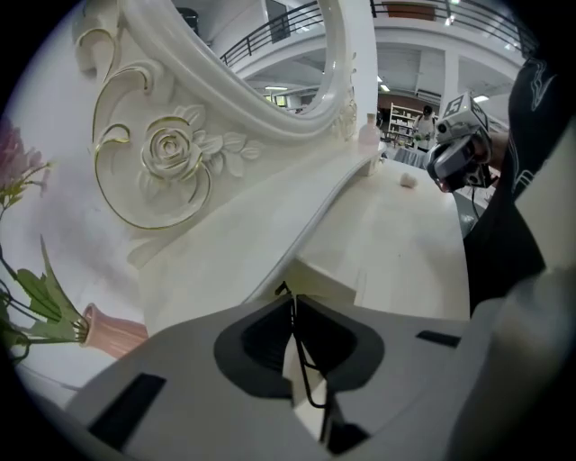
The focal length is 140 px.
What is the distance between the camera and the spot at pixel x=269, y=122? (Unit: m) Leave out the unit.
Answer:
0.169
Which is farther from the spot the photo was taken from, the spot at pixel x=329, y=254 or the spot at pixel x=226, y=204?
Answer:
spot at pixel x=329, y=254
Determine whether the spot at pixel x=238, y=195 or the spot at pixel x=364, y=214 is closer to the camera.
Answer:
spot at pixel x=238, y=195
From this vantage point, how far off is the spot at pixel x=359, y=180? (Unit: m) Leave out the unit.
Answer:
0.388
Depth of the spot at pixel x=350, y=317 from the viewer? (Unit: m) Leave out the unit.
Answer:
0.066
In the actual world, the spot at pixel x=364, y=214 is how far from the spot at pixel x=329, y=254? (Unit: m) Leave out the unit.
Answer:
0.135
